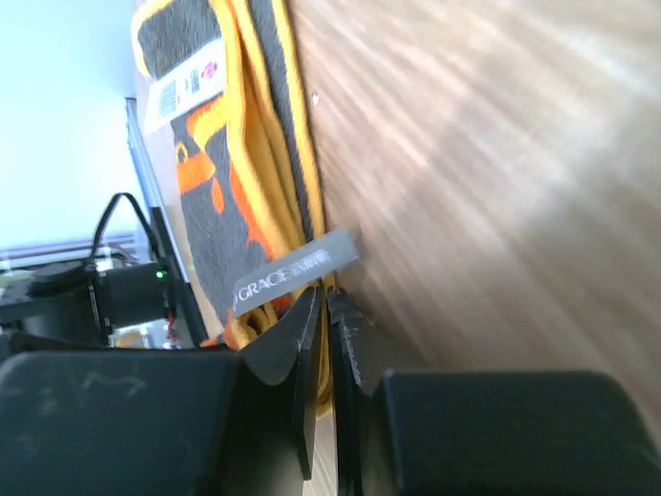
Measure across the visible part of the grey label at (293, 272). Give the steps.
Actual size ≈ 1.2 cm
Edges: (285, 256), (300, 287)
Size in the image = sqrt((300 - 285)^2 + (287 - 256)^2) = 34 px
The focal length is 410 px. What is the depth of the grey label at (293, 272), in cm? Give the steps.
Depth = focal length * actual size / size in the image = 410 * 1.2 / 34 = 14.5 cm
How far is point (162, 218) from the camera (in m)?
0.458
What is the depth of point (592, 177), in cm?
7.1
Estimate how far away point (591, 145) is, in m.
0.071
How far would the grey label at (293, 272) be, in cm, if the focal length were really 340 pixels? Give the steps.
Depth = focal length * actual size / size in the image = 340 * 1.2 / 34 = 12.0 cm
